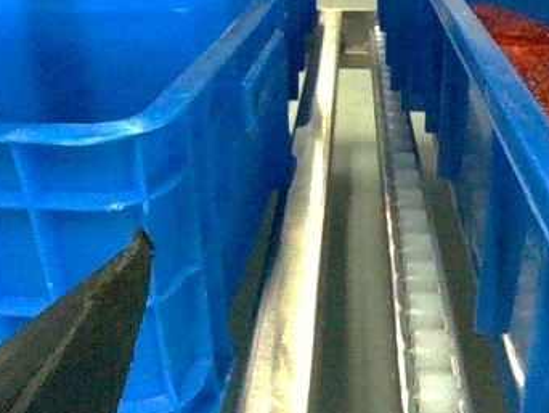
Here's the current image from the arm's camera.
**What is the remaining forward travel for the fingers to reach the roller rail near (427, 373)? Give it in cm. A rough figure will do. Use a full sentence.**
The along-axis distance from the fingertips to the roller rail near (427, 373) works out to 17 centimeters.

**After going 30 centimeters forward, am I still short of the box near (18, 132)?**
No.

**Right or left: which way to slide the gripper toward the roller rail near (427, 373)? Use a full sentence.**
Relative to the gripper, the roller rail near (427, 373) is on the right.

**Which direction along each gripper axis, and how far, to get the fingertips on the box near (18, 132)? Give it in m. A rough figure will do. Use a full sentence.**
The hand-frame displacement from the fingertips to the box near (18, 132) is 0.12 meters left, 0.04 meters down and 0.11 meters forward.

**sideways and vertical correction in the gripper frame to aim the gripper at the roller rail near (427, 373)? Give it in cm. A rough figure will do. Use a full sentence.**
To line the gripper up with the roller rail near (427, 373) in its own frame, it should move 4 centimeters right and 23 centimeters down.

